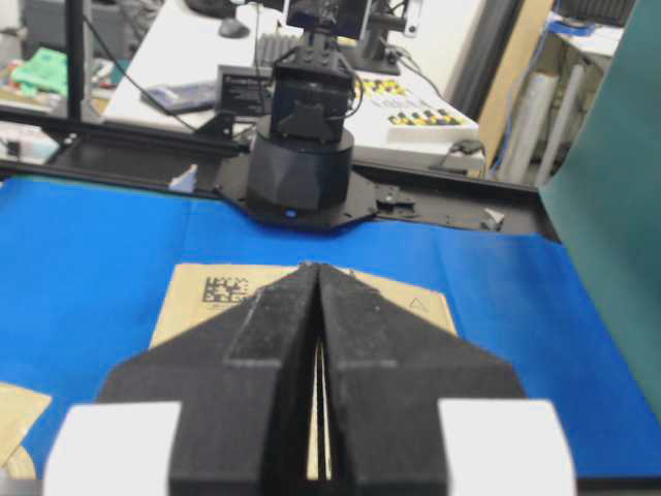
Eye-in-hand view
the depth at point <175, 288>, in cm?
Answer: That's 47.6 cm.
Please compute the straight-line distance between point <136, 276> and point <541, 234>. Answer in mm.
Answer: About 519 mm, straight-line.
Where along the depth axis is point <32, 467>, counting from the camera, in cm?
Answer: 42.5 cm, roughly.
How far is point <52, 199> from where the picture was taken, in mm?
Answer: Around 790 mm.
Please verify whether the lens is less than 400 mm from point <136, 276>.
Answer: no
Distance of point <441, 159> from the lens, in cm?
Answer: 113.4 cm or so.
